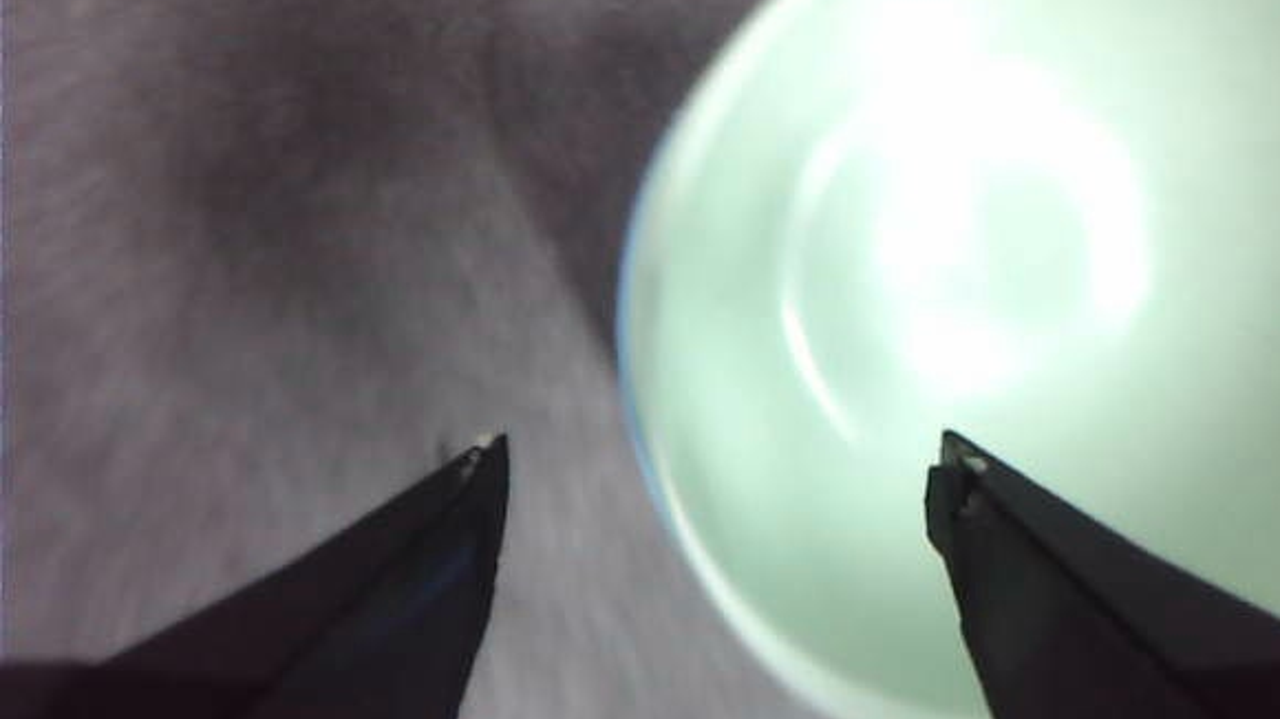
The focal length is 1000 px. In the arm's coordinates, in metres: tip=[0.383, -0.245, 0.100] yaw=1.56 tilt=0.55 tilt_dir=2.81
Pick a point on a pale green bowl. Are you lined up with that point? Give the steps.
Pale green bowl: at (1042, 177)
Spot straight below the gripper: (684, 460)
Offset right in the image ≈ 0.084 m
Offset up in the image ≈ 0.059 m
Image right, in the arm's axes = (cos(yaw), sin(yaw)) = (cos(1.56), sin(1.56)) = (0.011, 1.000)
Image up, in the arm's axes = (-sin(yaw), cos(yaw)) = (-1.000, 0.011)
Move = offset right × image right + offset up × image up = 0.084 × (0.011, 1.000) + 0.059 × (-1.000, 0.011) = (-0.058, 0.085) m
Goal = tip + move = (0.383, -0.245) + (-0.058, 0.085) = (0.325, -0.160) m
Distance to move = √((-0.058)² + 0.085²) = 0.103 m
Lined up (within 0.02 m)? 0.103 ≥ 0.02, so no
